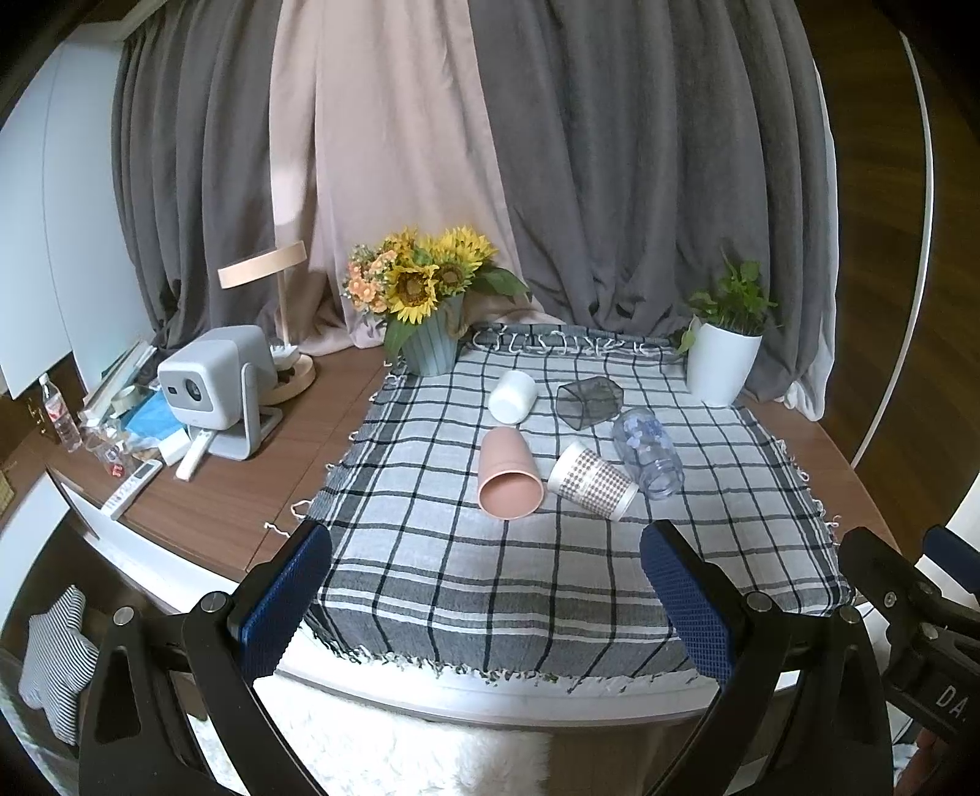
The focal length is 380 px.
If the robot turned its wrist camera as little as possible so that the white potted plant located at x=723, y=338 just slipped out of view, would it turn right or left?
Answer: left
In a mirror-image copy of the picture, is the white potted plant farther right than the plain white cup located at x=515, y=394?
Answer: no
